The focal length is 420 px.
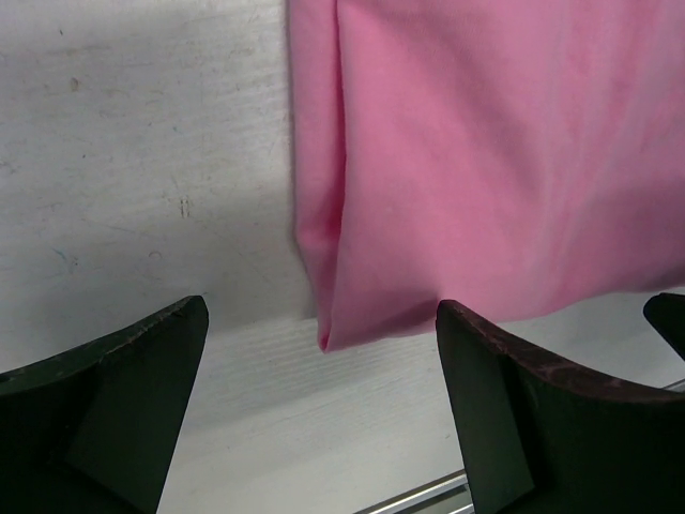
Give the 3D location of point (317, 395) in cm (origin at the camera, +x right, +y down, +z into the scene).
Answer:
(-0.8, 6.2, 19.4)

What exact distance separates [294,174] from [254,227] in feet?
0.078

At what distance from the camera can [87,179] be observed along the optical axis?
0.126 meters

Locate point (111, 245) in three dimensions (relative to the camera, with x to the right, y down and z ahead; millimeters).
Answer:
(-73, -5, 136)

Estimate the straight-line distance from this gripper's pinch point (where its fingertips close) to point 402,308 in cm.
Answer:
3.3

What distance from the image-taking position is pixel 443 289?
0.532 feet

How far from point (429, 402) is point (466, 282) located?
3.42 inches

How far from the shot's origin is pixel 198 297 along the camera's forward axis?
0.148 meters

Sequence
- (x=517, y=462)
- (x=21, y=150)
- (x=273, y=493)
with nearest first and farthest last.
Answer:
(x=517, y=462)
(x=21, y=150)
(x=273, y=493)

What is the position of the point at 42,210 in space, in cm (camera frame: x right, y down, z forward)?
(-8.8, -1.5, 12.6)

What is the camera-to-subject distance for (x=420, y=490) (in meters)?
0.257

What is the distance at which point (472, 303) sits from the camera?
0.561ft

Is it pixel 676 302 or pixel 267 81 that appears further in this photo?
pixel 676 302

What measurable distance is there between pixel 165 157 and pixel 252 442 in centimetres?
13.5

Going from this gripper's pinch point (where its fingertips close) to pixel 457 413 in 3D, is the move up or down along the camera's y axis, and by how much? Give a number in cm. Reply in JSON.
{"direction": "down", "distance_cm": 2.9}

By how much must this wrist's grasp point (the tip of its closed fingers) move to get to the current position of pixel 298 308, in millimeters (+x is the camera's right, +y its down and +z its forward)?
(-9, 3, 20)

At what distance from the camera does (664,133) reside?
173 mm

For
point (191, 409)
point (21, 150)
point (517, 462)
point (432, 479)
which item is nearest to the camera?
point (517, 462)

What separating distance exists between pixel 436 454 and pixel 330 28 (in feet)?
0.744

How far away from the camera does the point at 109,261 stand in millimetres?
139

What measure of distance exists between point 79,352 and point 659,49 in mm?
210

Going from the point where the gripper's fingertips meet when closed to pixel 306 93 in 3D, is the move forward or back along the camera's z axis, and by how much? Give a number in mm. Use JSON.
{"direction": "back", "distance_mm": 20}

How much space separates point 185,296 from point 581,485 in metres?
0.129

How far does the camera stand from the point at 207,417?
18.0cm

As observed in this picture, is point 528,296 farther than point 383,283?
Yes

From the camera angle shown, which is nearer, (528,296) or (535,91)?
(535,91)

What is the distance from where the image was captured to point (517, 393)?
8.4 cm
